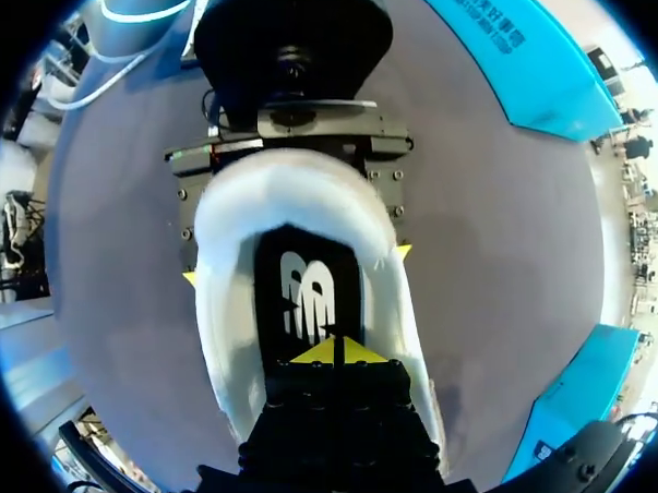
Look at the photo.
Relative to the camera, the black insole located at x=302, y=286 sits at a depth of 4.7 inches.
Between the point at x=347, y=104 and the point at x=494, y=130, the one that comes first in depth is the point at x=347, y=104.
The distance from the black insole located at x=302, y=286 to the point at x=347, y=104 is 3.8 inches.
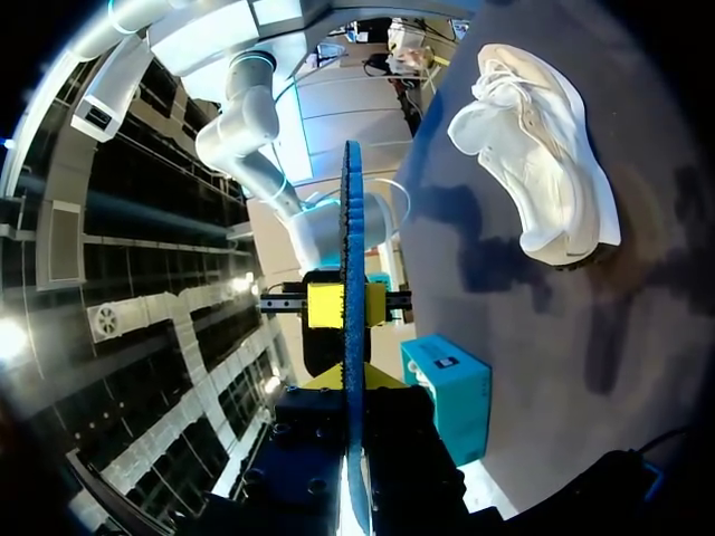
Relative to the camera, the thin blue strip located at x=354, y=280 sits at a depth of 3.3 inches.
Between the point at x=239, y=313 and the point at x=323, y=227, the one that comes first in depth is the point at x=323, y=227.
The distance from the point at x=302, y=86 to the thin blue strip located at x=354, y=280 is 90.3 inches.
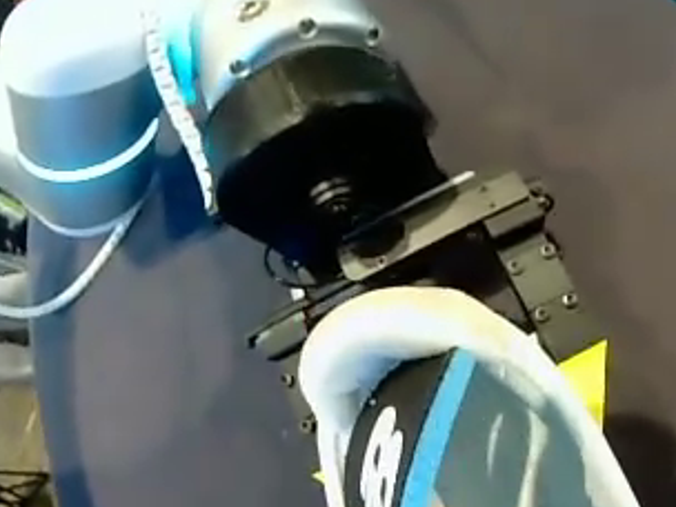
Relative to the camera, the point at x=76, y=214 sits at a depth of 11.1 inches.
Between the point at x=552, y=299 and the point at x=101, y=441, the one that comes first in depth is the point at x=552, y=299.
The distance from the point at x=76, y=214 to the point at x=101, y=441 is 7.0 inches.
